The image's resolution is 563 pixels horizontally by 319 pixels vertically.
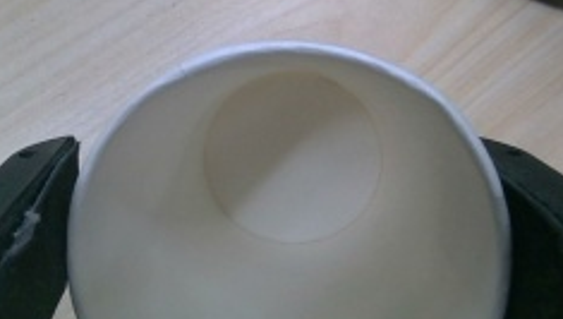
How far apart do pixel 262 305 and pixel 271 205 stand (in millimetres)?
32

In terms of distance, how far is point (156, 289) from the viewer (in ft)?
0.299

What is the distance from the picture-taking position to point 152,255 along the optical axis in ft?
0.307

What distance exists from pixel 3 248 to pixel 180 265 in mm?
40

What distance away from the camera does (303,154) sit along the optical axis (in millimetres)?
129

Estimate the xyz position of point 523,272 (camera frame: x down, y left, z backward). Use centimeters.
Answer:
(1.6, -3.3, -7.9)

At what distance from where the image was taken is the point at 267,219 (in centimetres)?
12.6

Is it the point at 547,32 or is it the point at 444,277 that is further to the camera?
the point at 547,32

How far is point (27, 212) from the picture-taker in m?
0.069

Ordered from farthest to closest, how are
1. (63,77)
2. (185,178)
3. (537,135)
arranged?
(537,135)
(63,77)
(185,178)

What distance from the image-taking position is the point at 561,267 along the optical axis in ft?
0.237

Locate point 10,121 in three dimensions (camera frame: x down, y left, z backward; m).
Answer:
(-0.013, 0.089, -0.160)

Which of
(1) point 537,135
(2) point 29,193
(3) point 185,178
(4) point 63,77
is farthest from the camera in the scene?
(1) point 537,135

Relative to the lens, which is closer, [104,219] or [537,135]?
[104,219]

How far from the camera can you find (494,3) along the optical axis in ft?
0.625

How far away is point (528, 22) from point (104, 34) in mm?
148

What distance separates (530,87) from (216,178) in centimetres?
12.0

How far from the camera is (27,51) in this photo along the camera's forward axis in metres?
0.164

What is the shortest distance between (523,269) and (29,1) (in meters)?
0.164

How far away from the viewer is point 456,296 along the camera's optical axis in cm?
8.5

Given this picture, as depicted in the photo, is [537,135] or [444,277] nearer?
[444,277]

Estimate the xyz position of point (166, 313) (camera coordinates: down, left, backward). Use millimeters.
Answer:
(27, 20, -90)

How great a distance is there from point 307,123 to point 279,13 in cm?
6.5
